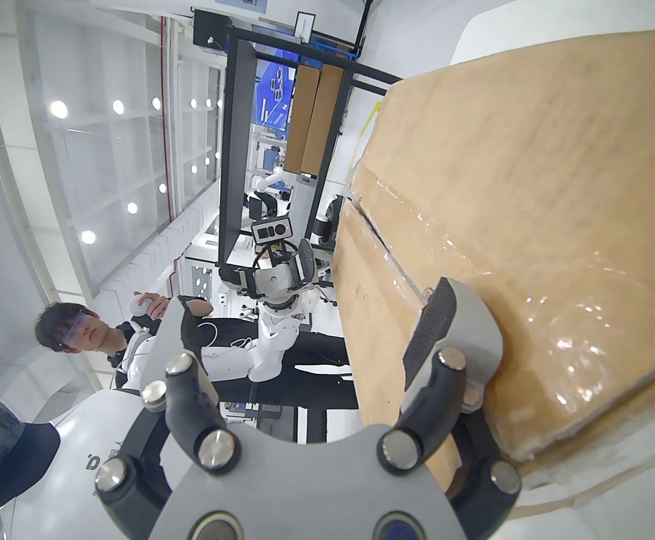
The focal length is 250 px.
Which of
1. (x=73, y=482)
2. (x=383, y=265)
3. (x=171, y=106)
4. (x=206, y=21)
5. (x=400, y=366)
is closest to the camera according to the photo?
(x=400, y=366)

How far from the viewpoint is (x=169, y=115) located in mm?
4168

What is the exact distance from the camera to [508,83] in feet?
0.32

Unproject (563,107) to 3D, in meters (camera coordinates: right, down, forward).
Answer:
(0.088, -0.059, 0.074)

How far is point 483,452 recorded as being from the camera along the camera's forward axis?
68 mm

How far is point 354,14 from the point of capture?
9.478ft

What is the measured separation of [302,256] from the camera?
341 millimetres

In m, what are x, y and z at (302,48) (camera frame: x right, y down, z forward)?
(-0.031, -0.640, 0.652)

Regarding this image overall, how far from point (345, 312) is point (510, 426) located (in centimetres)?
20.1

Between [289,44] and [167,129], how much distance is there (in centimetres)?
489.1

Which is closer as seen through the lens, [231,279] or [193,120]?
[231,279]

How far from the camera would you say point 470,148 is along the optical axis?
0.385 feet

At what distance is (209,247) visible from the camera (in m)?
5.21

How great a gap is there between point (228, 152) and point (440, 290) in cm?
90.4

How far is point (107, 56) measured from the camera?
3.06m

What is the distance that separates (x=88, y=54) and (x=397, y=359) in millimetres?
4881

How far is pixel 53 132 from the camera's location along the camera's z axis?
271.5 cm

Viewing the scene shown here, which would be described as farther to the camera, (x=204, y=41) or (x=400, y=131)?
(x=204, y=41)

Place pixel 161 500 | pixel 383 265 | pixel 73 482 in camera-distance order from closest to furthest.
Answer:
pixel 161 500
pixel 383 265
pixel 73 482

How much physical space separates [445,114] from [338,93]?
76.4 cm

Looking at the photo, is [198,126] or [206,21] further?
[198,126]

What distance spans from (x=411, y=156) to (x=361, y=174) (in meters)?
0.12

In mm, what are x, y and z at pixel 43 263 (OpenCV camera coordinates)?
(-3540, -163, 3091)
